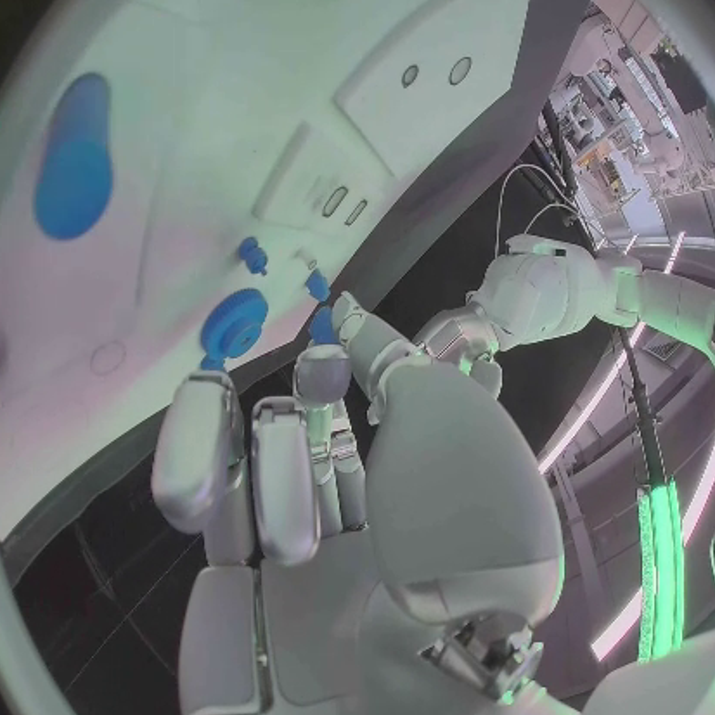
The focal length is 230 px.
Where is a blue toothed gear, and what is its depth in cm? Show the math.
Position in the image: (238, 321)
Edges: (206, 354), (264, 296)
Size in the image = √((264 − 206)² + (354 − 296)²) = 82 px
Real size ≈ 6.0 cm
Distance = focal length × real size / size in the image = 230 × 6.0 / 82 = 16.8 cm
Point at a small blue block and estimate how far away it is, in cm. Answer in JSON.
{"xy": [319, 288], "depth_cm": 23.2}
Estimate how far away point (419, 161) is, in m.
0.187
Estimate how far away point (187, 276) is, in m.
0.099
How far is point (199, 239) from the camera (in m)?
0.089
